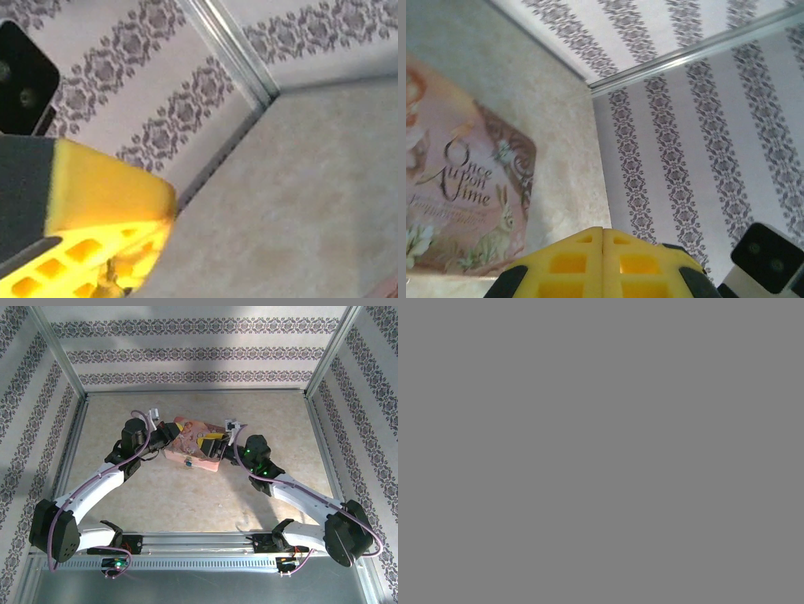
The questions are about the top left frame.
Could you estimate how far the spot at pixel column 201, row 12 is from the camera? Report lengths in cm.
It's roughly 84.0 cm from the lens.

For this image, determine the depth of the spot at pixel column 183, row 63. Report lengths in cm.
It's roughly 84.6 cm from the lens.

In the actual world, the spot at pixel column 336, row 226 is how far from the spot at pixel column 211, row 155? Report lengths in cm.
It's about 36.2 cm.

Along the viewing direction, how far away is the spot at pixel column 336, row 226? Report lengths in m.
Around 0.534 m.

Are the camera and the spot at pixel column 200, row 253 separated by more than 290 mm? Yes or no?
Yes.

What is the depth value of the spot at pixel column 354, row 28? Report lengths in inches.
Roughly 28.0 in.

